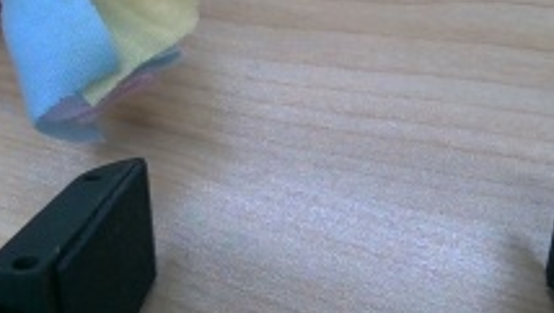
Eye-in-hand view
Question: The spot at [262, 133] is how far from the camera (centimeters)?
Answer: I'd say 11.7 centimeters.

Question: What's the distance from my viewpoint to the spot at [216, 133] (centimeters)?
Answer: About 11.8 centimeters from the camera.

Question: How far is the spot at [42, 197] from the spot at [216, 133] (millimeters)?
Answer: ~36 millimeters

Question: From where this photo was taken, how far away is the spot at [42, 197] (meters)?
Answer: Its depth is about 0.112 meters.

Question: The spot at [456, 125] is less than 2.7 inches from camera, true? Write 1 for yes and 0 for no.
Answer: 0

